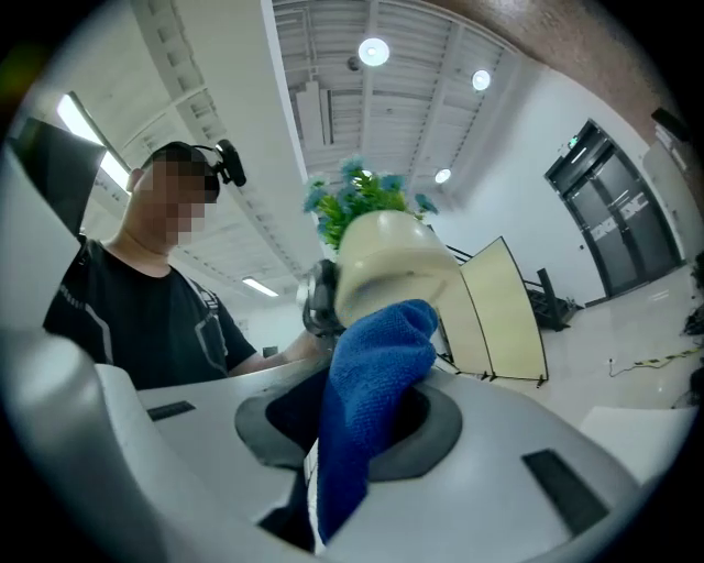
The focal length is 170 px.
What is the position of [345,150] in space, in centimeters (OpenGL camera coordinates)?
(-18.0, 374.3, -416.9)

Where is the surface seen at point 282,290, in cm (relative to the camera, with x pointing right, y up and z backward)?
(-198.7, -37.3, -451.0)

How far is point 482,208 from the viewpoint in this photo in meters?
4.421

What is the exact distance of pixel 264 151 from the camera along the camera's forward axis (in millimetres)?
949

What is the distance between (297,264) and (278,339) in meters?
2.092

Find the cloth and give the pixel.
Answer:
[369, 385]

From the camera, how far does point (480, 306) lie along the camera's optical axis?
2052 millimetres

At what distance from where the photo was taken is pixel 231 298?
434.8 centimetres

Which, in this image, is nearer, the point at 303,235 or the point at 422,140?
the point at 303,235

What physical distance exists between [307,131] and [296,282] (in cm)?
394.8

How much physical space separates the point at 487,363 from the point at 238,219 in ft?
13.238

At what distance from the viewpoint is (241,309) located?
4234 millimetres

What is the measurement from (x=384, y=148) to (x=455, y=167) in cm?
290.3

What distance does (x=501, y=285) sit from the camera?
1.676 m

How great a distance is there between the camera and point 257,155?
37.89 inches

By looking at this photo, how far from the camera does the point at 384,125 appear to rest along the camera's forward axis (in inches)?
141.23

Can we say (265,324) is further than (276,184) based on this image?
Yes

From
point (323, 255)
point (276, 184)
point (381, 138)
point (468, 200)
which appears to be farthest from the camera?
point (468, 200)
